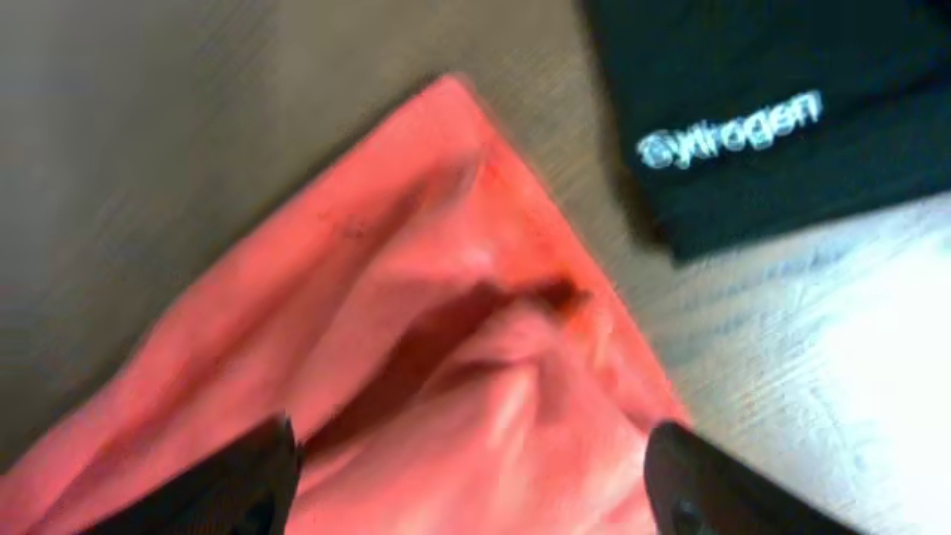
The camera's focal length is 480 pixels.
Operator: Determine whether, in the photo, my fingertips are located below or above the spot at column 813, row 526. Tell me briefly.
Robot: In the photo, the fingertips are above the spot at column 813, row 526.
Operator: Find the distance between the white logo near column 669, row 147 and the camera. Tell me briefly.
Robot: It's about 0.144 meters away.
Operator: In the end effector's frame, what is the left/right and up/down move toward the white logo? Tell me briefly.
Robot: The move is 0.059 meters right and 0.044 meters up.
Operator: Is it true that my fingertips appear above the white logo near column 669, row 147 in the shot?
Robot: No.
